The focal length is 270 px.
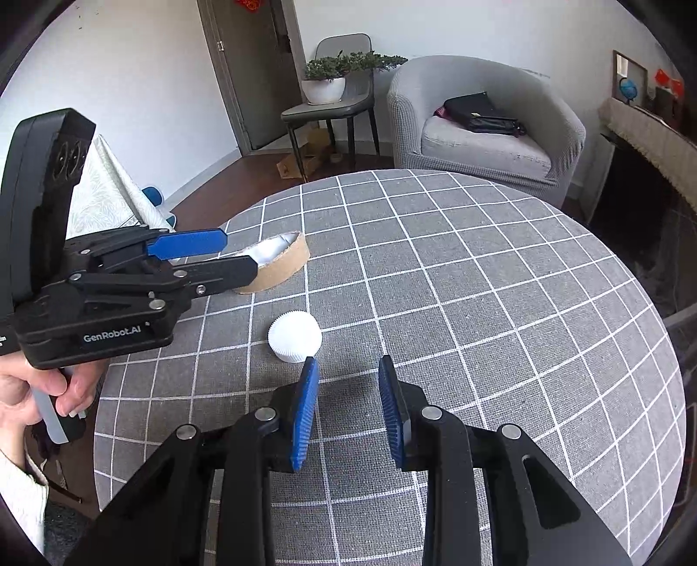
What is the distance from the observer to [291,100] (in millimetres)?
2137

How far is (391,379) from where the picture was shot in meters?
0.10

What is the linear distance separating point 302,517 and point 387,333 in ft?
0.37

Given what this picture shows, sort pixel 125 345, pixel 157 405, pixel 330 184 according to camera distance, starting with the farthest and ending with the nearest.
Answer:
pixel 330 184
pixel 157 405
pixel 125 345

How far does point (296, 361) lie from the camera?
0.478 ft

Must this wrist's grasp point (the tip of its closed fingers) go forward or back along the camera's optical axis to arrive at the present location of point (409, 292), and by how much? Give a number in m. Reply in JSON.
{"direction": "forward", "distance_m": 0.039}

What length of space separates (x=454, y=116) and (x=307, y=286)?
3.667 feet

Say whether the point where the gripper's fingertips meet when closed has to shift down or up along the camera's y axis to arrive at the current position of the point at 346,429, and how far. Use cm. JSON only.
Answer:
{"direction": "down", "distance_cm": 3.1}

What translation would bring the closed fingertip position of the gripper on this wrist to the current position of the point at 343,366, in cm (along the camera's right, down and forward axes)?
(-0.3, 0.3, 1.3)

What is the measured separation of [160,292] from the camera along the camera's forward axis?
0.324ft

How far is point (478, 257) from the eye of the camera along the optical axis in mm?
179

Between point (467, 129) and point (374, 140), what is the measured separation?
0.72 m

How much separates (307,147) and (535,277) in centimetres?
174.0

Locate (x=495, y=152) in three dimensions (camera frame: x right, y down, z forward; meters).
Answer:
(0.491, -0.469, 0.702)

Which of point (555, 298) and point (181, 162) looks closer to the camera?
point (555, 298)

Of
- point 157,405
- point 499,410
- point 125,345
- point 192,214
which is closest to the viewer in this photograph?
point 125,345

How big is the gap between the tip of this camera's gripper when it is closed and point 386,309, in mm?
48

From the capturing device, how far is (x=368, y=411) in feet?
0.41

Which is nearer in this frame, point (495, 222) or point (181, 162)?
point (495, 222)

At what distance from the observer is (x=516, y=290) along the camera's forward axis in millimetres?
156

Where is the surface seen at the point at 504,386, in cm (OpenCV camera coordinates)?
(8.4, 5.0, 11.9)

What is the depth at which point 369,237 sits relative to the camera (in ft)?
0.68

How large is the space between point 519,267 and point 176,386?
256 mm

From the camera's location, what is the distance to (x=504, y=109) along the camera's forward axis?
2.738 ft

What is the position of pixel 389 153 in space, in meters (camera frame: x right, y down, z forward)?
(0.258, -0.867, 1.489)

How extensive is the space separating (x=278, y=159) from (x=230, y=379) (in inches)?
78.93

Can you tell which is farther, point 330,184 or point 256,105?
point 256,105
